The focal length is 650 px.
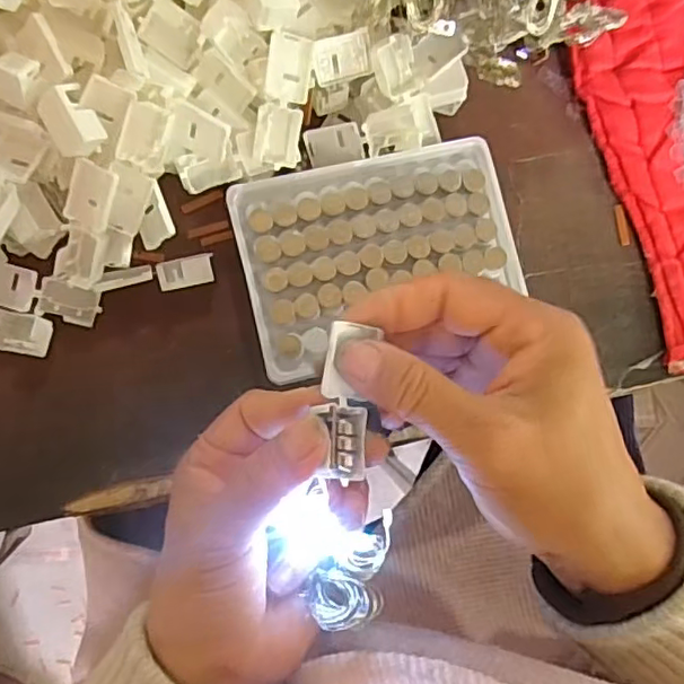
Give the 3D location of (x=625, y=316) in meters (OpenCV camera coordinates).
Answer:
(0.152, -0.014, 0.350)

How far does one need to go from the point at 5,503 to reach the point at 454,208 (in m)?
0.252

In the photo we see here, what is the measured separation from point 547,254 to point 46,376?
10.13 inches

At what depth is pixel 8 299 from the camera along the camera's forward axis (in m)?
0.297

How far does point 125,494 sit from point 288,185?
0.543 feet

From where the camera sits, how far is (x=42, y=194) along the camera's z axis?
0.978ft

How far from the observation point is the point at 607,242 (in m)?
0.352

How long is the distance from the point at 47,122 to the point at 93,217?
0.041 m

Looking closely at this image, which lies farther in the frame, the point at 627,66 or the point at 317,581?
the point at 627,66

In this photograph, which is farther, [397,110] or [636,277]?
[636,277]

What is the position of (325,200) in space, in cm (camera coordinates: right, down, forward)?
(-0.8, -6.6, 30.7)

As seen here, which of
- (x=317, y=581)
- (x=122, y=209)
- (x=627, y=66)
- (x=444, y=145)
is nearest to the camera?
(x=317, y=581)

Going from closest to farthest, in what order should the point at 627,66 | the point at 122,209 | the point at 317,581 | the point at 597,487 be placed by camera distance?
the point at 597,487
the point at 317,581
the point at 122,209
the point at 627,66

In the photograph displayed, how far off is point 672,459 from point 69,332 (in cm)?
94.4

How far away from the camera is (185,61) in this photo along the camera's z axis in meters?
0.293

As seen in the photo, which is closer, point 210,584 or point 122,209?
point 210,584

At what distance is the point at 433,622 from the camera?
381mm

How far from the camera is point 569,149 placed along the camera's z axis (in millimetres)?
352

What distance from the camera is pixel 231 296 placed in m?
0.321

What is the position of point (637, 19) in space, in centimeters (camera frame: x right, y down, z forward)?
(16.0, -17.5, 35.4)

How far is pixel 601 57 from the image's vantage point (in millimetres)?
351

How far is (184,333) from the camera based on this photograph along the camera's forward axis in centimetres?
31.8

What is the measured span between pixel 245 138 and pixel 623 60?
0.212 metres
